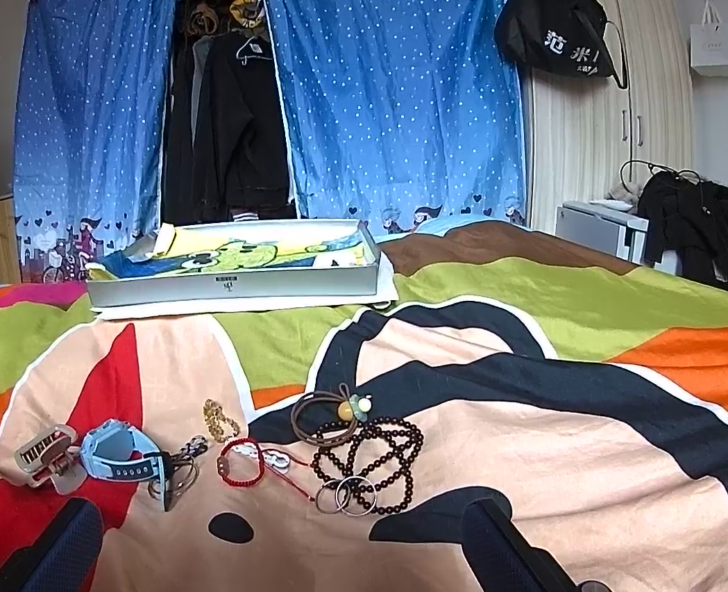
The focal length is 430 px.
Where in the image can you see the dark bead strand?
[370, 459]

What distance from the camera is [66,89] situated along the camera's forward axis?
3.429ft

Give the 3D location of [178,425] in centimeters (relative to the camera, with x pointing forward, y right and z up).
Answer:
(35.1, -16.9, -11.6)

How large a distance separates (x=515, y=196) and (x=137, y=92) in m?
1.111

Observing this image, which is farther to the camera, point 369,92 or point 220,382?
point 369,92

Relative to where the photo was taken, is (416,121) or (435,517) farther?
(416,121)

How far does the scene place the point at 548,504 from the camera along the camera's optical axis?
0.833ft

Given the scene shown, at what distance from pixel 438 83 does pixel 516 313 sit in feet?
2.834

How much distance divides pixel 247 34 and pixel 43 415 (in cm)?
126.1

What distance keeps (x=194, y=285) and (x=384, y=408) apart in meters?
0.243

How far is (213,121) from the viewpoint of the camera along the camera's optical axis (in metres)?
1.112

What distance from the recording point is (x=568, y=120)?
1116 mm

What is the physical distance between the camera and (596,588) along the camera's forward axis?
0.205ft

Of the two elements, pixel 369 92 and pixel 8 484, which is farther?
pixel 369 92

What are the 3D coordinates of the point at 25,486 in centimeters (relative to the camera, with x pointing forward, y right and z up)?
(23.5, -26.7, -14.2)

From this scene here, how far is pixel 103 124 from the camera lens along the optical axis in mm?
1069

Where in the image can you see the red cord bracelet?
[241, 463]

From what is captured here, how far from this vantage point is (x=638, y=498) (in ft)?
0.734

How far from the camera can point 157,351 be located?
405 millimetres
